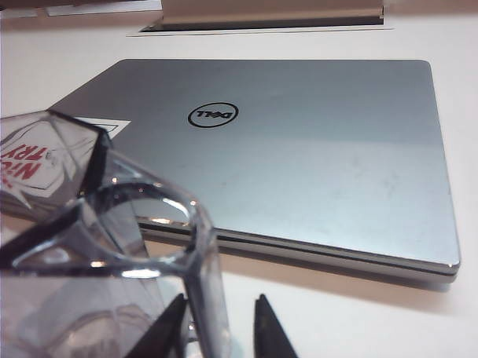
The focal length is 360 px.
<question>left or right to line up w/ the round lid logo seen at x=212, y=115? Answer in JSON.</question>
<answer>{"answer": "left"}</answer>
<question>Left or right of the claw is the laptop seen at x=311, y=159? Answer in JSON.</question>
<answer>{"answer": "right"}</answer>
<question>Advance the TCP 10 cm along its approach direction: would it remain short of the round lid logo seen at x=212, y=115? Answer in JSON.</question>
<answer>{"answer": true}</answer>
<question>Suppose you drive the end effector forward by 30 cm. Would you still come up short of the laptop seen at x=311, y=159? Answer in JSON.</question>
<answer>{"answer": false}</answer>
